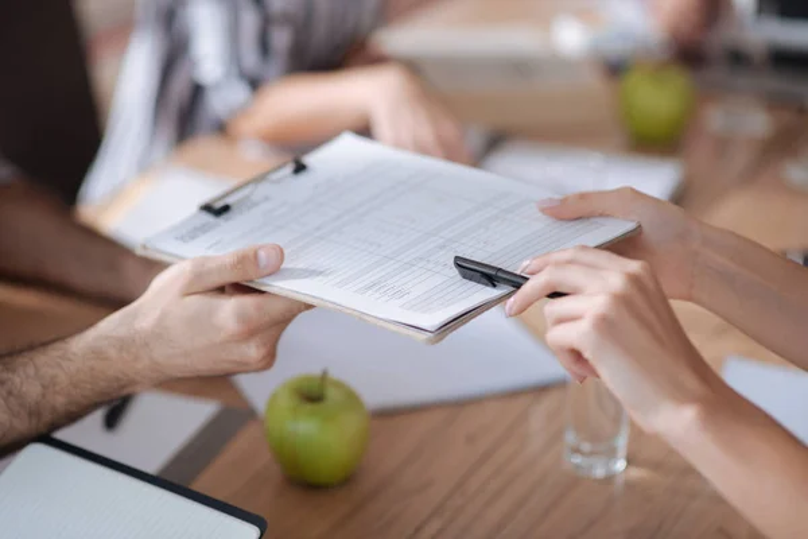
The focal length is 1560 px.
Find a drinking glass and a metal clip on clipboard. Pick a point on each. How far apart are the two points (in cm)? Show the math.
Drinking glass: pixel (595, 430), depth ≈ 115.6 cm
Metal clip on clipboard: pixel (228, 206), depth ≈ 111.9 cm
Gap in the image plane ≈ 31.5 cm
Depth gap = 115.6 - 111.9 = 3.7 cm
Total distance = sqrt(gap in the image plane^2 + depth gap^2) = sqrt(31.5^2 + 3.7^2) = 31.7 cm
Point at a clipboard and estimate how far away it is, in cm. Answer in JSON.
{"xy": [354, 170], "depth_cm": 116.2}
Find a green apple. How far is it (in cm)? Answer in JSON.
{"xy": [317, 429], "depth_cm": 110.1}
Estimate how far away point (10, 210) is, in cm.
147.8
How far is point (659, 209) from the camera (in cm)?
112.2
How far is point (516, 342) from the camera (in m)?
1.287
